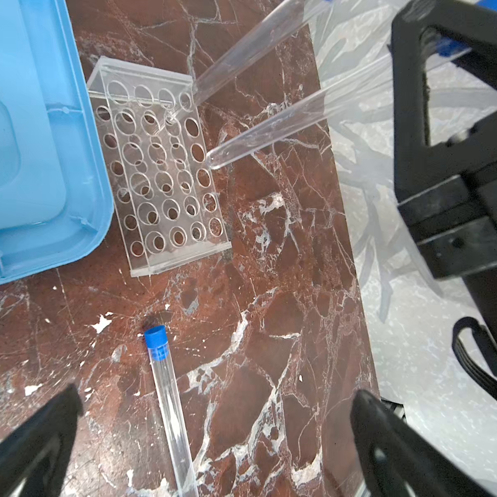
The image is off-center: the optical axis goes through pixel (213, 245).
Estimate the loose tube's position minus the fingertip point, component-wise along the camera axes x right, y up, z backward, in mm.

[-32, -55, -113]

